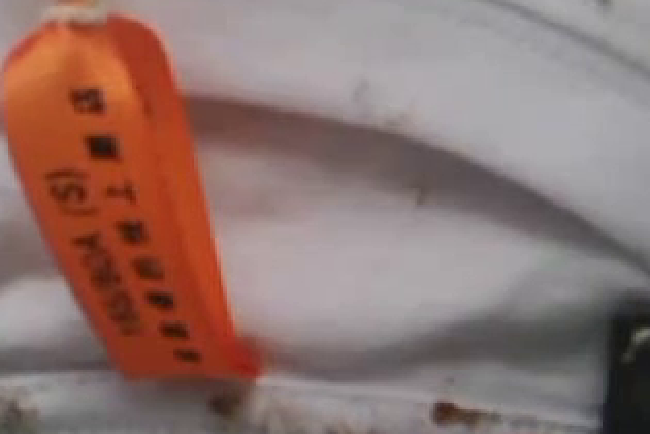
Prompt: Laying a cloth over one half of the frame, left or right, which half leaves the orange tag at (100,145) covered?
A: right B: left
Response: B

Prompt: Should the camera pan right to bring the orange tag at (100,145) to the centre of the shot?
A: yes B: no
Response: B

